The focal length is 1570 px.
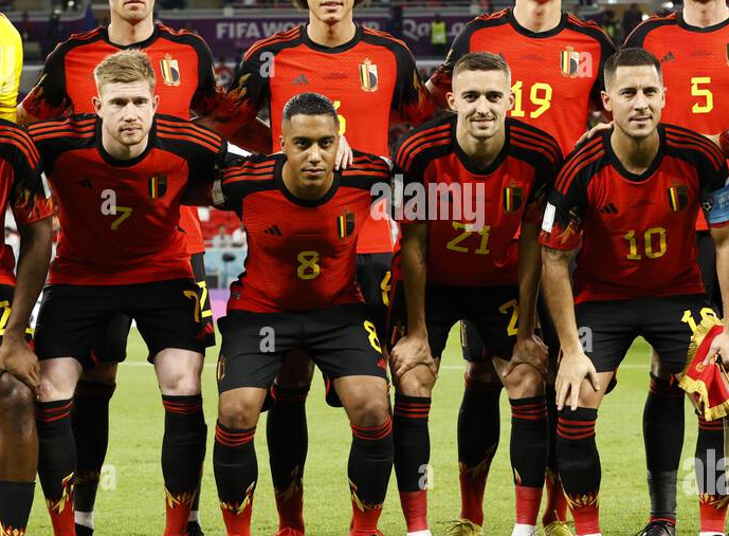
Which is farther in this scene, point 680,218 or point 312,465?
point 312,465

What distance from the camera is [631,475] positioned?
349 inches

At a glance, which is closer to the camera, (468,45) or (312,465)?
(468,45)

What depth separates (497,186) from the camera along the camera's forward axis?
247 inches

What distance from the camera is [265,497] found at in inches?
329

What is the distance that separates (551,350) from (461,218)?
28.7 inches

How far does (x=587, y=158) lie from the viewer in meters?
6.11

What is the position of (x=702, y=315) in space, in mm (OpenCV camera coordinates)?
(1362, 192, 6285)

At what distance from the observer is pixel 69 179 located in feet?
20.4

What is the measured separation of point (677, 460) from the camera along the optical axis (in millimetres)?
6679

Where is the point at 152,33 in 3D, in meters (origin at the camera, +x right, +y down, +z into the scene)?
(-0.92, -1.02, 6.83)

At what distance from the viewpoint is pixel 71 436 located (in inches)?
242

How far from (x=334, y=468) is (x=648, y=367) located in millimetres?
7811

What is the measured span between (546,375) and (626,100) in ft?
3.95

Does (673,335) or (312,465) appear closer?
(673,335)

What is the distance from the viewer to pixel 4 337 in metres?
5.97

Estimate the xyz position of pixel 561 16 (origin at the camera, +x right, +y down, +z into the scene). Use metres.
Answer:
(0.86, -1.11, 6.86)

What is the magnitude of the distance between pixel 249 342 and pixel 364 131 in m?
1.10

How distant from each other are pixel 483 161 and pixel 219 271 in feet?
62.4

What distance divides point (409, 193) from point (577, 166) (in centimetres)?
69

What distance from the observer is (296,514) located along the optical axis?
652 centimetres
